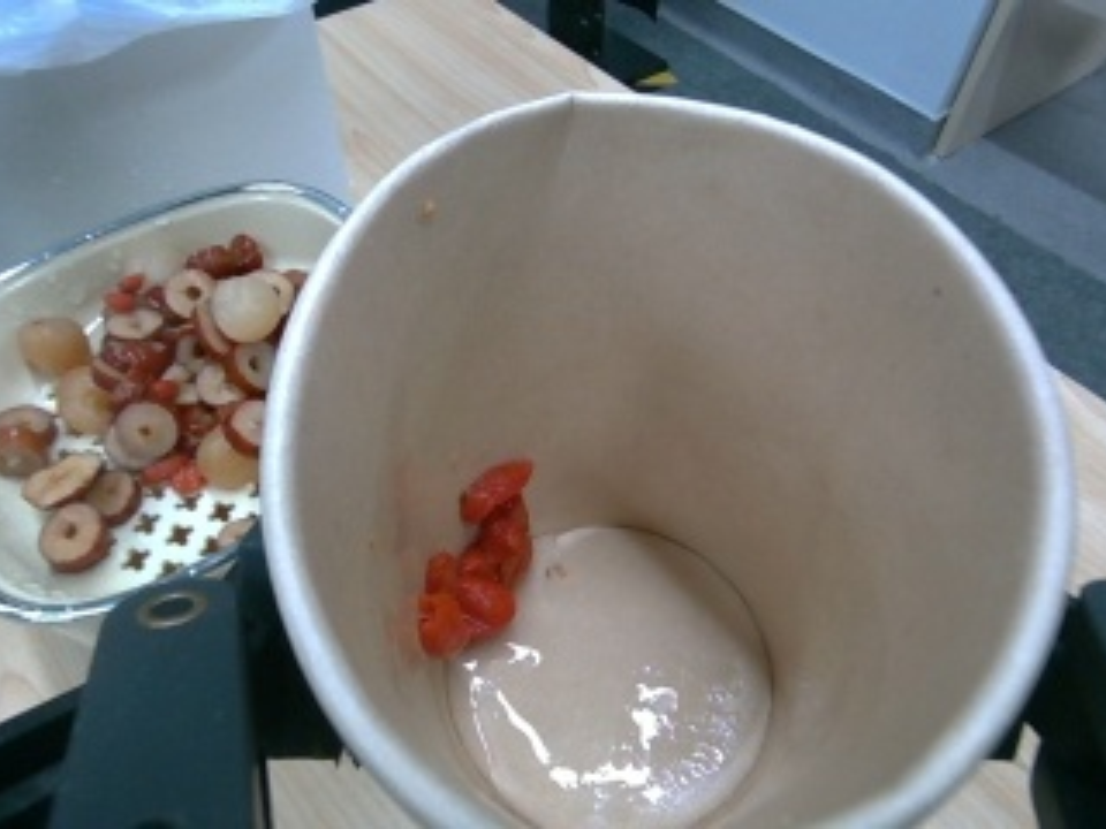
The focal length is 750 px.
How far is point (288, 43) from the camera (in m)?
0.319
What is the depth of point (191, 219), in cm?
25.9
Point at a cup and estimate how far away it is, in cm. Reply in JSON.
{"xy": [686, 347], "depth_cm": 13.8}
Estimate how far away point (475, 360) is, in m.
0.129
